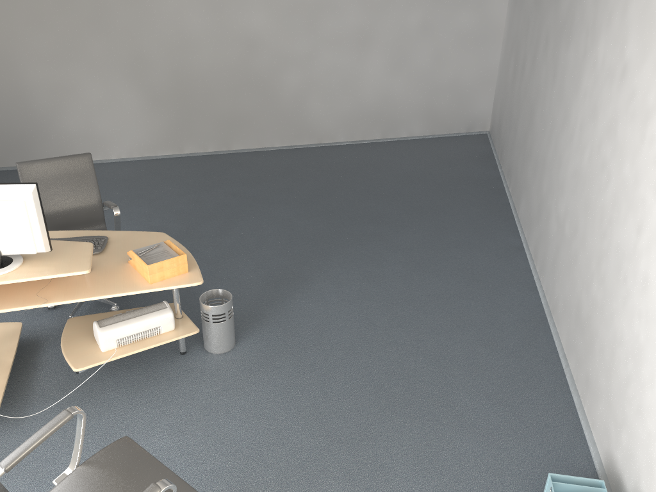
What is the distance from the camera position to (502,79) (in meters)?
7.69

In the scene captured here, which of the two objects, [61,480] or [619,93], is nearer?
[61,480]

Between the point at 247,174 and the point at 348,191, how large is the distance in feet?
4.21

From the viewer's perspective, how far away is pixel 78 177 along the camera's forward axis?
13.2ft

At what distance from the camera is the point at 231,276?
4.62 meters

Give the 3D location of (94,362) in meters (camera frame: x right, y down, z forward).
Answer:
(-1.31, 0.65, 3.18)

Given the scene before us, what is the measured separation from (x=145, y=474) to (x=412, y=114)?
681cm

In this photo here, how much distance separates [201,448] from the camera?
2996mm

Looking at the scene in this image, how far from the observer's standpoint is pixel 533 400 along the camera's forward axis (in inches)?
133

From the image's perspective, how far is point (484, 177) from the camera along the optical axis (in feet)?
22.4

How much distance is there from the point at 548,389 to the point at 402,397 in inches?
35.7

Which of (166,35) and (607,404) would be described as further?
(166,35)

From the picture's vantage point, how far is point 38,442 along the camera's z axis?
2039 mm

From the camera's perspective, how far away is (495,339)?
12.8 ft

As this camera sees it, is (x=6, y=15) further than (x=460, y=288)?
Yes

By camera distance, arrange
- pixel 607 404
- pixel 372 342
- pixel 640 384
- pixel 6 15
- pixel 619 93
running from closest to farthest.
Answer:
1. pixel 640 384
2. pixel 607 404
3. pixel 619 93
4. pixel 372 342
5. pixel 6 15

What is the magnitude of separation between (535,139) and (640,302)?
2.94 m

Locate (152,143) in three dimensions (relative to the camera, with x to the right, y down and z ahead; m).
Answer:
(-2.22, -1.29, 7.18)

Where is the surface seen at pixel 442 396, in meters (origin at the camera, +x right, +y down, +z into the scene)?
(0.69, 0.90, 3.38)

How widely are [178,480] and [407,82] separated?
6729mm

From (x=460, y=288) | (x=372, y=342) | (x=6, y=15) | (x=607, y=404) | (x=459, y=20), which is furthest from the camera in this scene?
(x=459, y=20)

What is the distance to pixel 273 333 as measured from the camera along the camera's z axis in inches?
155

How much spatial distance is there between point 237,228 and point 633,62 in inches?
140
